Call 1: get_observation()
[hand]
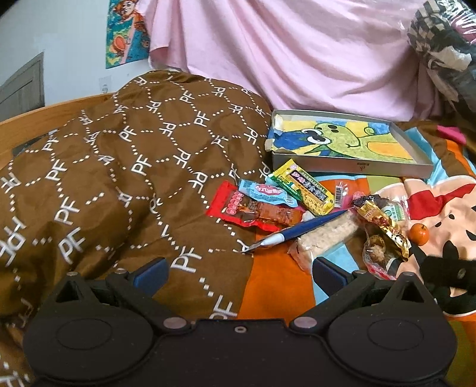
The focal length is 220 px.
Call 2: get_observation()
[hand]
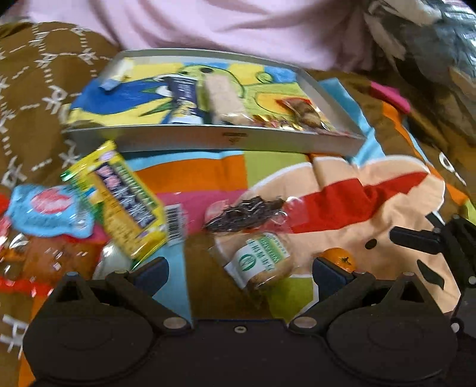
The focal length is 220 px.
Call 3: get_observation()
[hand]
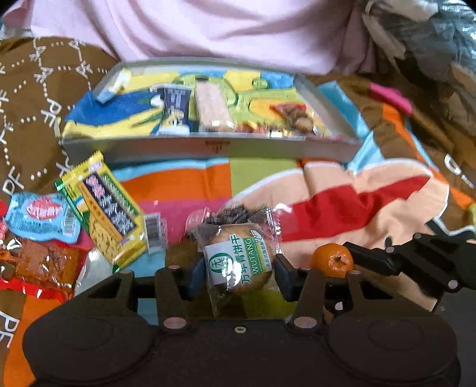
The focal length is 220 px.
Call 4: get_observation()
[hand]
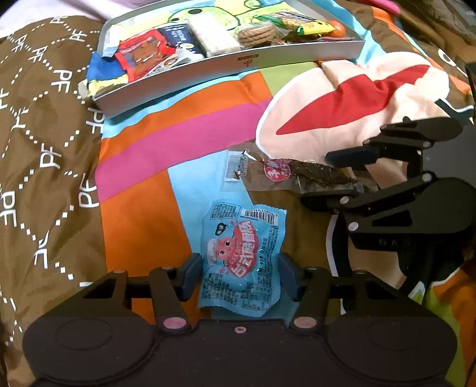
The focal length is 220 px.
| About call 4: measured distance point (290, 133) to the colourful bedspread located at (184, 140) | 109 mm |
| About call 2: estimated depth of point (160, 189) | 189 mm |
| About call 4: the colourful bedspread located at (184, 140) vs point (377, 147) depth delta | 34 mm |
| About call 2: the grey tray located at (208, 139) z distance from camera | 208 mm |
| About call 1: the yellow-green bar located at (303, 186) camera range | 342 mm |
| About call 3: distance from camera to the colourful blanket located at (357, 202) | 223 mm |
